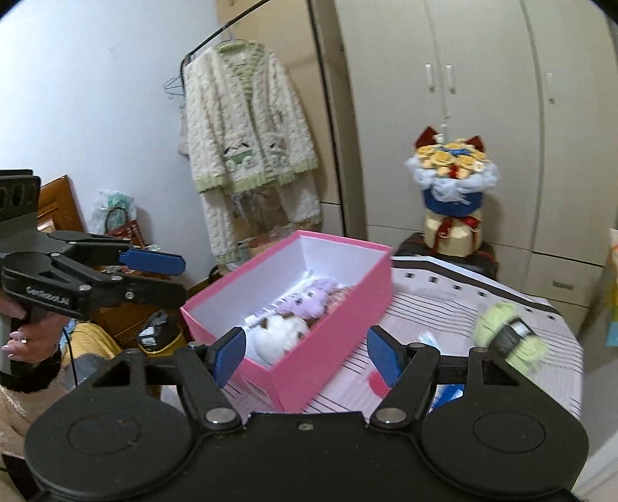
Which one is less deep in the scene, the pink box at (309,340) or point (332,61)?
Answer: pink box at (309,340)
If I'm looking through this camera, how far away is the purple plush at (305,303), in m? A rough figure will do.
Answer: 0.47
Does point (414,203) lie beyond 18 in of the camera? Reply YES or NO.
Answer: YES.
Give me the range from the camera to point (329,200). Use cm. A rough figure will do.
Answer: 143
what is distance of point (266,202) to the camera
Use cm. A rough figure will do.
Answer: 163
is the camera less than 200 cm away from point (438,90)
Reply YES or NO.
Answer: YES.
